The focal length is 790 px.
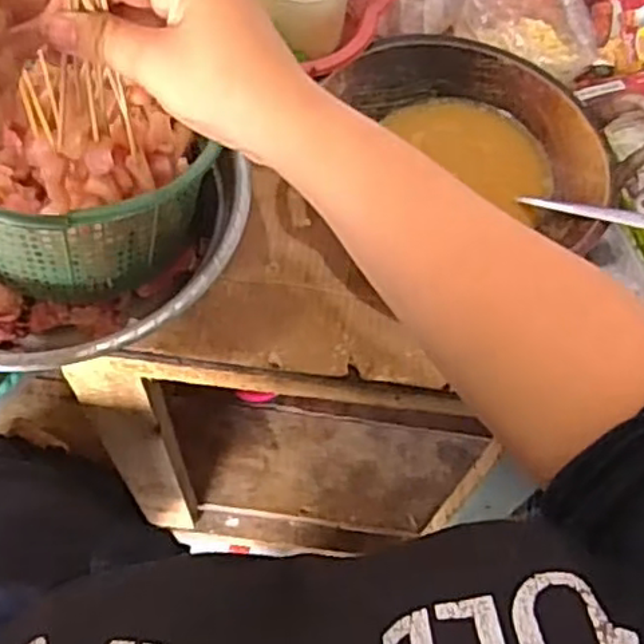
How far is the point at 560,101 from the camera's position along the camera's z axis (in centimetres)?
58.8

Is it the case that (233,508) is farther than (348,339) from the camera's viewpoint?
Yes

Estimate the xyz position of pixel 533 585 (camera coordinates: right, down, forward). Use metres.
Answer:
(0.060, 0.075, 0.226)

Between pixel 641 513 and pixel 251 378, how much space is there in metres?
0.305

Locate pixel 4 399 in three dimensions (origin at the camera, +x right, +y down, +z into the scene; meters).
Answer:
(-0.414, 0.101, 1.040)

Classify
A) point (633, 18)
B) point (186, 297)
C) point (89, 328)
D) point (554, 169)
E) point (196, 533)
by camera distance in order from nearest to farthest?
point (186, 297) → point (89, 328) → point (554, 169) → point (633, 18) → point (196, 533)

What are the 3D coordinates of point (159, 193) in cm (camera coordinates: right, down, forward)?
(-9.0, -7.1, 43.9)

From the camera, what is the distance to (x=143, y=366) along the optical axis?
549 millimetres

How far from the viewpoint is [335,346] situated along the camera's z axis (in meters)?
0.536

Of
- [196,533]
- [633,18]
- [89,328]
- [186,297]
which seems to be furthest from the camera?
[196,533]

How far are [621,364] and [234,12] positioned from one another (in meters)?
0.207

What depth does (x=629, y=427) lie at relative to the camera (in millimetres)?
295

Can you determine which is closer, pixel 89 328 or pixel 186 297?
pixel 186 297

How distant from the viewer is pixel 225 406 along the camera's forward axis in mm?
1024

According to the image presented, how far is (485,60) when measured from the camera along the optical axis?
24.10 inches

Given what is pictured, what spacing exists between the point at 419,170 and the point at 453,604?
0.564 feet

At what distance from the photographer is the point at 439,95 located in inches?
24.50

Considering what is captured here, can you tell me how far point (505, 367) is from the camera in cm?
31.7

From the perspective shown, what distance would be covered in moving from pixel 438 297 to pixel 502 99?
13.40 inches

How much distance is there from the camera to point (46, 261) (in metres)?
0.471

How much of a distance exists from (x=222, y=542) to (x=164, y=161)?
26.49 inches

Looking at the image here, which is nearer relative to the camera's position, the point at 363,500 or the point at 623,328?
the point at 623,328

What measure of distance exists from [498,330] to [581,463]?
6.0cm
